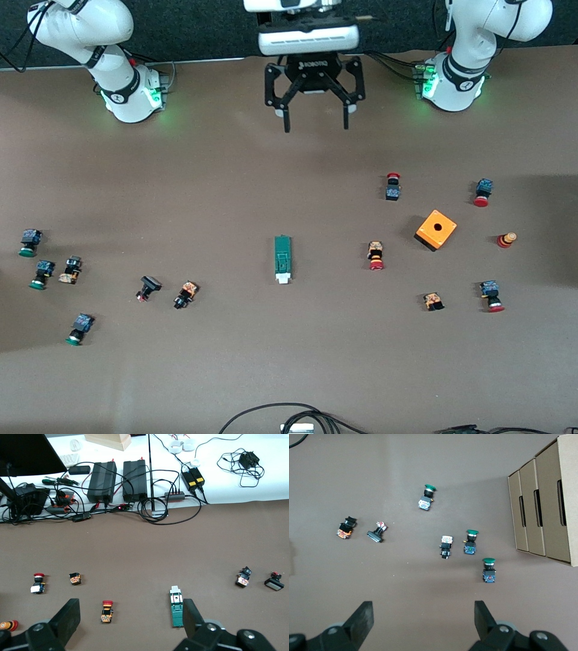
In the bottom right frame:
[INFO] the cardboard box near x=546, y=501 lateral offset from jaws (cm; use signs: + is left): -26.0
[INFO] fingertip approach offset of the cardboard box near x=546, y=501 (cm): 23.1
